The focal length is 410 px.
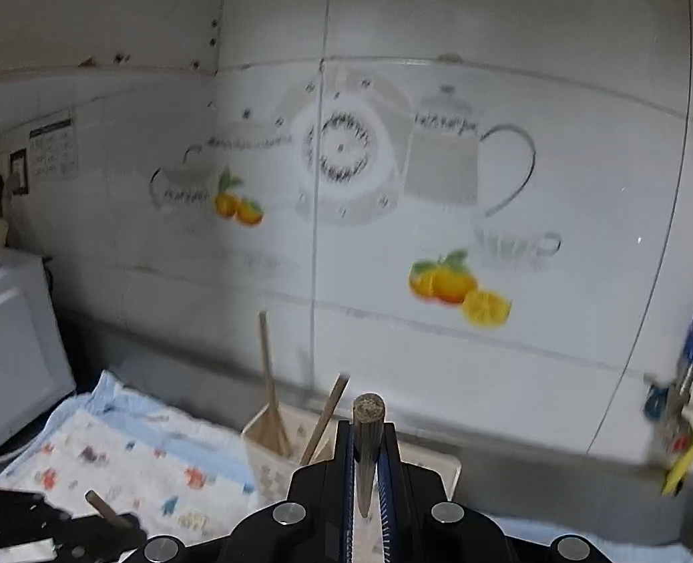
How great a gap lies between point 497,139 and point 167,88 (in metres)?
0.365

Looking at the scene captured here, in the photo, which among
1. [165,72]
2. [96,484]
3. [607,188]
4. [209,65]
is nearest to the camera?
[607,188]

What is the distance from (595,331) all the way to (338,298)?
25.9 cm

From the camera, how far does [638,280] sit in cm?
30.2

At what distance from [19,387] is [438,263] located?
24.48 inches

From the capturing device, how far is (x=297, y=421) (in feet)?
1.279

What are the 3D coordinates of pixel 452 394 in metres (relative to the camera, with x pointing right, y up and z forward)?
(0.112, -0.117, 0.411)

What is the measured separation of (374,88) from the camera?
34.0 centimetres

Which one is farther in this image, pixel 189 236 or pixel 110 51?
pixel 189 236

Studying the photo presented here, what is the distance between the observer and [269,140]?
39.4 centimetres

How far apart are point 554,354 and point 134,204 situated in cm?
53.0

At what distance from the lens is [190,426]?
0.511 metres

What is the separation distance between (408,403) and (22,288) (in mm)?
566

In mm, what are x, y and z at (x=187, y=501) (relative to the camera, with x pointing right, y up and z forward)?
(-198, -260, 420)

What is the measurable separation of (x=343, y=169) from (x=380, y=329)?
0.164 m

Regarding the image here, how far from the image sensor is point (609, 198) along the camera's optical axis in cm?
29.3

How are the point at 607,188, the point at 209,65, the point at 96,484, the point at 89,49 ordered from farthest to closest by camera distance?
the point at 96,484 → the point at 209,65 → the point at 607,188 → the point at 89,49

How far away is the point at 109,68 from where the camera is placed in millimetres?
264

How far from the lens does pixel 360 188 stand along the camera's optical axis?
1.240 ft

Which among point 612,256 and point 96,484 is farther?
point 96,484

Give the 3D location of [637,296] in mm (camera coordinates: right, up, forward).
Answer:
(264, -5, 306)

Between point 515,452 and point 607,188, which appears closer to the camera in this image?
point 607,188

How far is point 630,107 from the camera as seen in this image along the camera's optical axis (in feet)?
0.856
